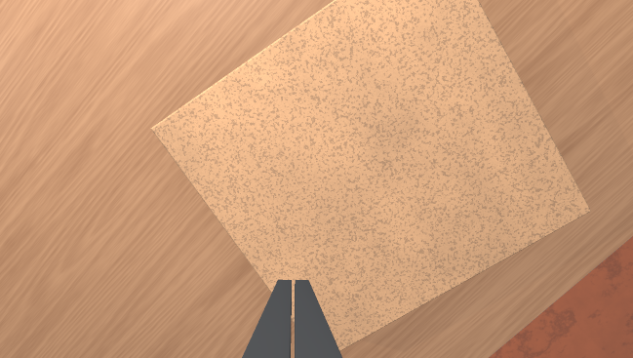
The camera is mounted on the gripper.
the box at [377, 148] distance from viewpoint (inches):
8.1
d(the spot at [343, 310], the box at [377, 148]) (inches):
3.7
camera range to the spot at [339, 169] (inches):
8.1
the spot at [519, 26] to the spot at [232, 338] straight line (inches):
10.1
